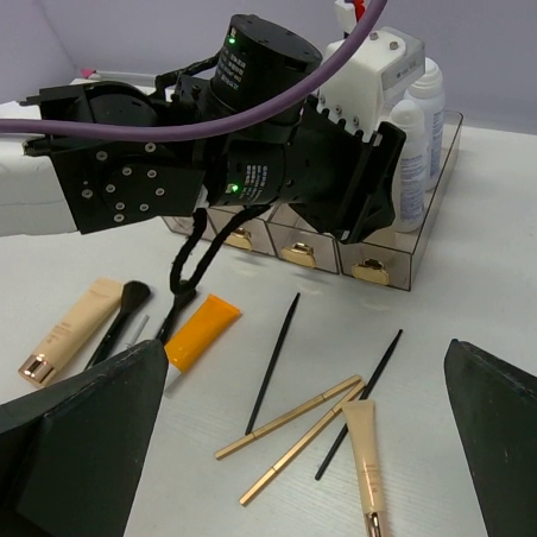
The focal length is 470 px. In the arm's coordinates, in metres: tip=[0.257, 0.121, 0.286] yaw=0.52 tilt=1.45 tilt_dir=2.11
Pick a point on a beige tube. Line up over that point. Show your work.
Beige tube: pixel (365, 469)
Spot straight below the gripper: (363, 501)
Gap right in the picture ~ 0.003 m
Gap up in the picture ~ 0.024 m
Picture right, in the arm's axes = (cos(yaw), sin(yaw)) = (cos(0.52), sin(0.52)) = (0.868, 0.497)
Picture up, in the arm's axes = (-sin(yaw), cos(yaw)) = (-0.497, 0.868)
Move = gap right * picture right + gap up * picture up = 0.003 * (0.868, 0.497) + 0.024 * (-0.497, 0.868) = (-0.009, 0.022) m
Goal = tip + move = (0.257, 0.121) + (-0.009, 0.022) = (0.248, 0.143) m
Length of the move = sqrt((-0.009)**2 + 0.022**2) = 0.024 m
Lined up before the move (within 0.02 m)? 0.024 >= 0.02, so no
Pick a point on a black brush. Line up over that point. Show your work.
Black brush: pixel (122, 314)
Spot straight below the gripper: (363, 501)
Gap right in the picture ~ -0.258 m
Gap up in the picture ~ 0.202 m
Picture right, in the arm's axes = (cos(yaw), sin(yaw)) = (cos(0.52), sin(0.52)) = (0.868, 0.497)
Picture up, in the arm's axes = (-sin(yaw), cos(yaw)) = (-0.497, 0.868)
Move = gap right * picture right + gap up * picture up = -0.258 * (0.868, 0.497) + 0.202 * (-0.497, 0.868) = (-0.324, 0.047) m
Goal = tip + move = (0.257, 0.121) + (-0.324, 0.047) = (-0.067, 0.168) m
Length of the move = sqrt((-0.324)**2 + 0.047**2) = 0.327 m
Lined up before the move (within 0.02 m)? 0.327 >= 0.02, so no
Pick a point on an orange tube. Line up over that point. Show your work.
Orange tube: pixel (202, 332)
Spot straight below the gripper: (363, 501)
Gap right in the picture ~ -0.157 m
Gap up in the picture ~ 0.168 m
Picture right, in the arm's axes = (cos(yaw), sin(yaw)) = (cos(0.52), sin(0.52)) = (0.868, 0.497)
Picture up, in the arm's axes = (-sin(yaw), cos(yaw)) = (-0.497, 0.868)
Move = gap right * picture right + gap up * picture up = -0.157 * (0.868, 0.497) + 0.168 * (-0.497, 0.868) = (-0.220, 0.068) m
Goal = tip + move = (0.257, 0.121) + (-0.220, 0.068) = (0.037, 0.189) m
Length of the move = sqrt((-0.220)**2 + 0.068**2) = 0.230 m
Lined up before the move (within 0.02 m)? 0.230 >= 0.02, so no
